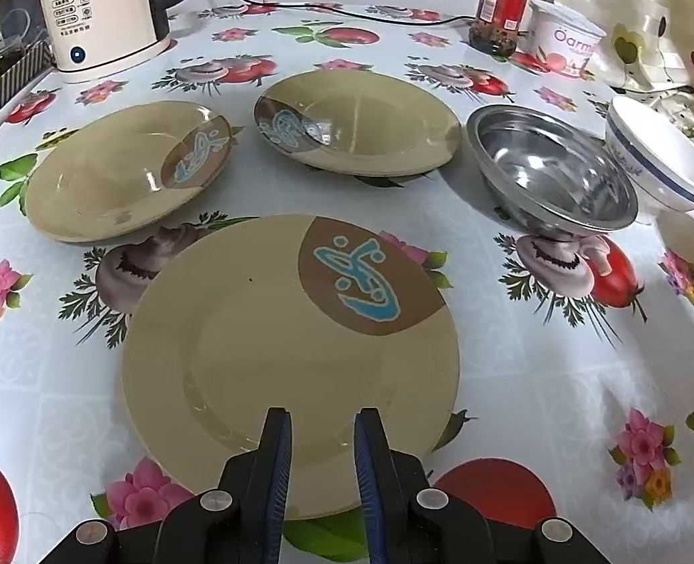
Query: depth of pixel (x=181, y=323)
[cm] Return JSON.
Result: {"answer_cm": 18.0}
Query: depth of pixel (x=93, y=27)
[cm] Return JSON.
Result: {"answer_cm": 31.0}
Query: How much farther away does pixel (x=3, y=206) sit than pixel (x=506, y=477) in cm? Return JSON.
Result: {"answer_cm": 7.3}
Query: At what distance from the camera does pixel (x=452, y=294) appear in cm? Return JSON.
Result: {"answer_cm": 21.3}
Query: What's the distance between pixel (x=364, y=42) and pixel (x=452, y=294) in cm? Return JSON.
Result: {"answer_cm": 36.2}
